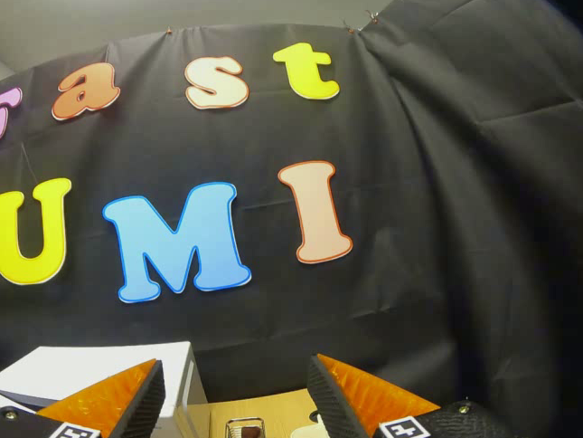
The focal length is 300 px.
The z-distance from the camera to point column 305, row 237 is seventy-five centimetres.
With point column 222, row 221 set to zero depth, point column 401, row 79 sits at thirteen centimetres.
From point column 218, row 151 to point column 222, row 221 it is twenty-one centimetres.
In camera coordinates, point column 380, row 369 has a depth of seventy-two centimetres.
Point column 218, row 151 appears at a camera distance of seventy-three centimetres.
